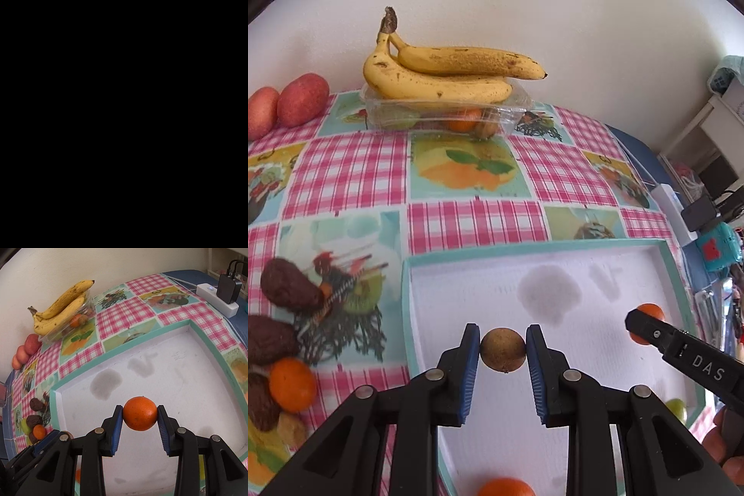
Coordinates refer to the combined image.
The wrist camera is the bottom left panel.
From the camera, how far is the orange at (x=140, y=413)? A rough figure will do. about 4 inches
